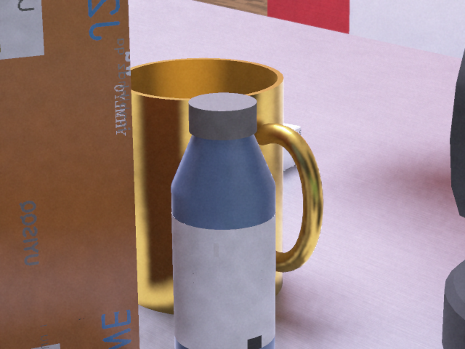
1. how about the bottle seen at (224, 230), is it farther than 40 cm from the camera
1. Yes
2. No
1. Yes
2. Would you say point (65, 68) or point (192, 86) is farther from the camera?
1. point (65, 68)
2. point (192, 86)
2. point (192, 86)
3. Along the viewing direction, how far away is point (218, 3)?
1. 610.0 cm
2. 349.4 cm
1. 610.0 cm
